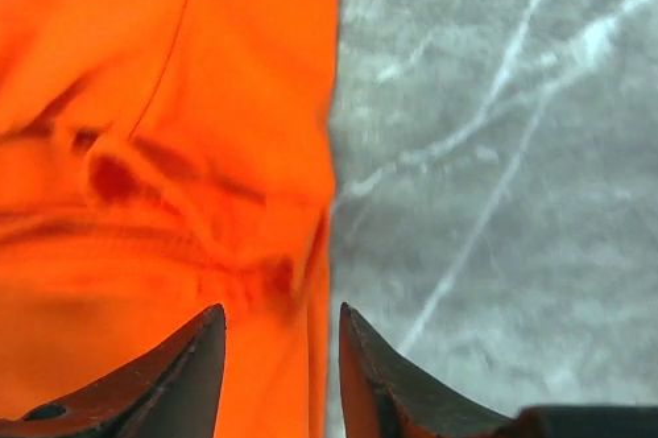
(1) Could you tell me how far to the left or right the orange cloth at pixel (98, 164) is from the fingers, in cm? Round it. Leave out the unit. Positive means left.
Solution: +7
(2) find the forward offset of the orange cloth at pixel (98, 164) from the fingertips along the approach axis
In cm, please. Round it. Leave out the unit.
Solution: 6
